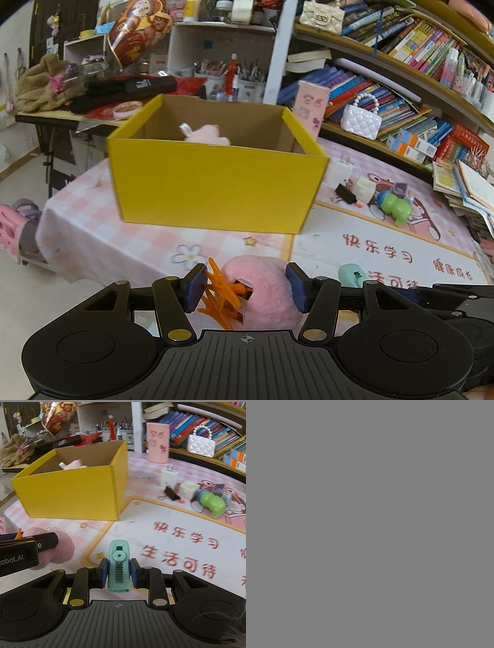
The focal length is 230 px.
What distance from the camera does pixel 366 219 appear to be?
37.2cm

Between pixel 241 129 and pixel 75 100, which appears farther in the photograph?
pixel 75 100

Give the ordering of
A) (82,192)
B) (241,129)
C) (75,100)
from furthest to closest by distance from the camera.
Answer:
(75,100) → (241,129) → (82,192)

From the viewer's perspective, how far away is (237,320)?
125mm

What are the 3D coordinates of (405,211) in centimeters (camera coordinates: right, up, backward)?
(29.2, 0.2, -35.9)

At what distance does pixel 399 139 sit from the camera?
2.009ft

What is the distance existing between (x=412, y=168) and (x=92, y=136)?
149.8 centimetres

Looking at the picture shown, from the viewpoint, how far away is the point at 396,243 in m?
0.335

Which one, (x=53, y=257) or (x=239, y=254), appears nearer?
(x=239, y=254)

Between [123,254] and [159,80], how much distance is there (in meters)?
0.590

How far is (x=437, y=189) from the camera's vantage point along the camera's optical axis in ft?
1.580

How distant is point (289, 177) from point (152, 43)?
0.793m

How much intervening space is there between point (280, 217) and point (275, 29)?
0.569 m

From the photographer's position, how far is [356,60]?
0.582 metres

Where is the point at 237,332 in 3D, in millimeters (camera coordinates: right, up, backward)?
(-4, -35, -61)

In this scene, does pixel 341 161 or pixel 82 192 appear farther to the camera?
pixel 341 161

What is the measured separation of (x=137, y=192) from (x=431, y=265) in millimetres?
473

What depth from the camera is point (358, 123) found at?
2.031ft

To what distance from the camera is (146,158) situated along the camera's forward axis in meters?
0.217

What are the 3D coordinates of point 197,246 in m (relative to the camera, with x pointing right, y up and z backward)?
(-0.062, -0.040, -0.268)

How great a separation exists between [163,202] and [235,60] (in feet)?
1.861

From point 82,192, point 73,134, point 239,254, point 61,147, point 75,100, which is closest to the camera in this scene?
point 239,254

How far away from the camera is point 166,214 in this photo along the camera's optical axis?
27.0 centimetres
